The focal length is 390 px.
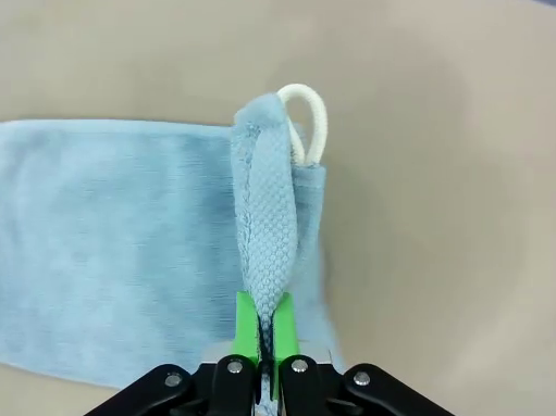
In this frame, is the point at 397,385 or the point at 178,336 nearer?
the point at 397,385

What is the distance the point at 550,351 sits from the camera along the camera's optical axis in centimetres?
26.0

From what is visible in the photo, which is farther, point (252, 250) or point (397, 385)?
point (252, 250)

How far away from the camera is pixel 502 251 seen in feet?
0.832

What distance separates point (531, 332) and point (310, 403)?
0.266 meters

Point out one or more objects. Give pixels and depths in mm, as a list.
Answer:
- towel (93,234): 234 mm

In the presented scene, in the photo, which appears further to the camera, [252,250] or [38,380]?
[38,380]

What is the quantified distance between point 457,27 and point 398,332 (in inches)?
8.72

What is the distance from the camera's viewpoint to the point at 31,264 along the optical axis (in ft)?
0.763

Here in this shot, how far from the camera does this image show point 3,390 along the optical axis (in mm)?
236

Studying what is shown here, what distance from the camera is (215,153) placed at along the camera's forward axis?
0.238 m

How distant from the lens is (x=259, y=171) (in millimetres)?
130

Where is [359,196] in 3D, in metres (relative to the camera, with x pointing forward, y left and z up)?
(0.246, -0.052, 0.008)

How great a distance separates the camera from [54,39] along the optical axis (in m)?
0.230

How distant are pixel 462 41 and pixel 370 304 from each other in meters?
0.198

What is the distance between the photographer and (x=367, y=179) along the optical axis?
0.246m

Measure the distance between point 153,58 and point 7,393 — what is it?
0.282m

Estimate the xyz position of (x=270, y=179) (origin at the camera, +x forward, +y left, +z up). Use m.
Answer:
(0.129, 0.002, 0.009)
